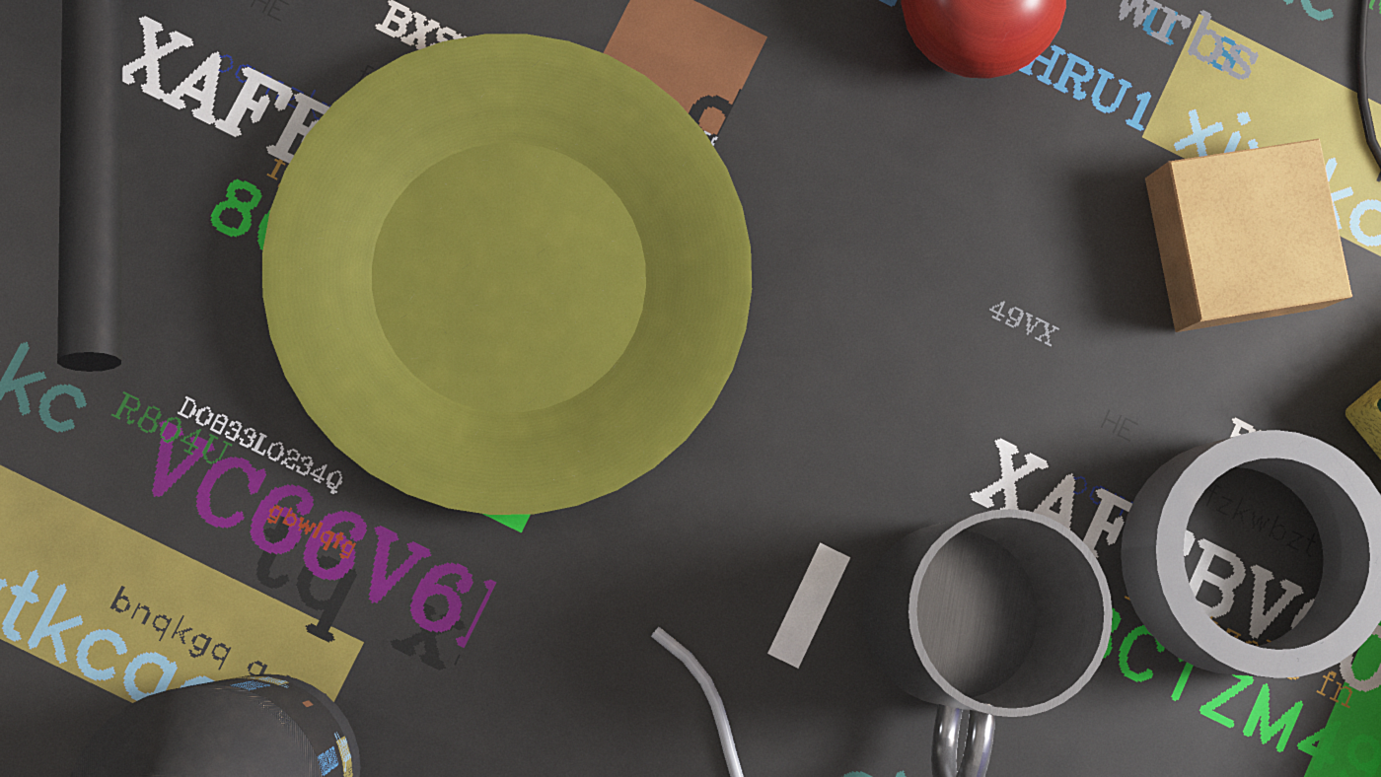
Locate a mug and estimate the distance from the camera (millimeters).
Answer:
(987, 623), 844 millimeters

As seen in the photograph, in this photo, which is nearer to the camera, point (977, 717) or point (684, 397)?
point (977, 717)

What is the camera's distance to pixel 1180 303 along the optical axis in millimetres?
856

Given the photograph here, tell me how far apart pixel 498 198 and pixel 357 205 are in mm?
58

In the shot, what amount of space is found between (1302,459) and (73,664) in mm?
497

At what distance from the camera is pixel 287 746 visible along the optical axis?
63.4 centimetres

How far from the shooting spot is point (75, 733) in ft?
2.669

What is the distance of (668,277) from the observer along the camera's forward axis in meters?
0.846

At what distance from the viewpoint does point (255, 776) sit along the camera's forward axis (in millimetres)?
611

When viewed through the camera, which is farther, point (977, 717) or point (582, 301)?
point (582, 301)

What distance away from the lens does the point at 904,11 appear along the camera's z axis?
0.845 m

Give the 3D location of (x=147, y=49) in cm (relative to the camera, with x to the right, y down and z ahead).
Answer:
(-22.4, -14.0, 84.7)

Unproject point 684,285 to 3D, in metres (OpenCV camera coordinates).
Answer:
(-0.003, -0.042, 0.844)

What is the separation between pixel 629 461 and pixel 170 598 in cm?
19.2

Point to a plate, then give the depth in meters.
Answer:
(506, 274), 0.844 meters

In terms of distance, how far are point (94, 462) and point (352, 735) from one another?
0.498 feet

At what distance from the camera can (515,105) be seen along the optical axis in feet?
2.779

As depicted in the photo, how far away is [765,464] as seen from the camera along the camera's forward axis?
0.848 m
